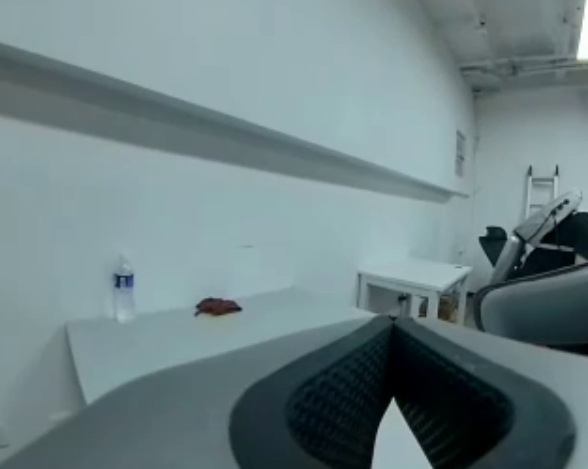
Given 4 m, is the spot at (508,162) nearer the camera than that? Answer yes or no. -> Yes.
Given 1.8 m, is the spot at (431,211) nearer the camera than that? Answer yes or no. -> No.
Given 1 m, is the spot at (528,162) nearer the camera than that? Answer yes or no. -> No.
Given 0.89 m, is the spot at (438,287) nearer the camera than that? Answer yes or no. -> No.
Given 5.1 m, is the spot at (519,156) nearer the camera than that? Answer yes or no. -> Yes.
